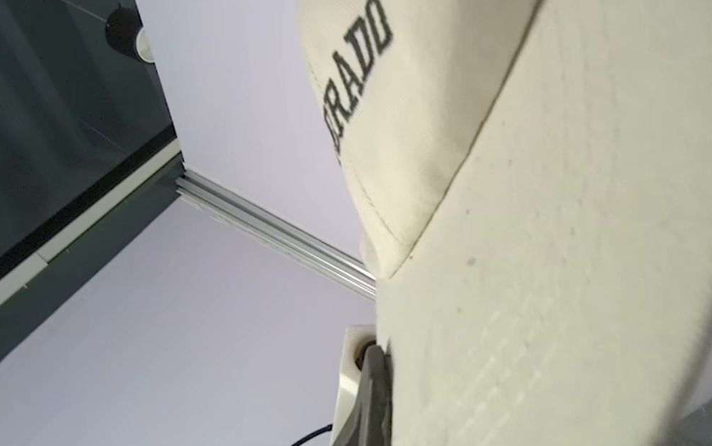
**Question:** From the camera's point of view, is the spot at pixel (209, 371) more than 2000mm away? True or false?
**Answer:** false

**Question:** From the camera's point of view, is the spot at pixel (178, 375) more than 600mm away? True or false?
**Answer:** true

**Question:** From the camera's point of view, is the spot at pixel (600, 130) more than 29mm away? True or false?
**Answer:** true

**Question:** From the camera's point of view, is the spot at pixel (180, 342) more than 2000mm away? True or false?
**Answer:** false

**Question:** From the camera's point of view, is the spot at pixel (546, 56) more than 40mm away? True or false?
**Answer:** true

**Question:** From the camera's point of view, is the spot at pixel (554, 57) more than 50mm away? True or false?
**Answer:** true

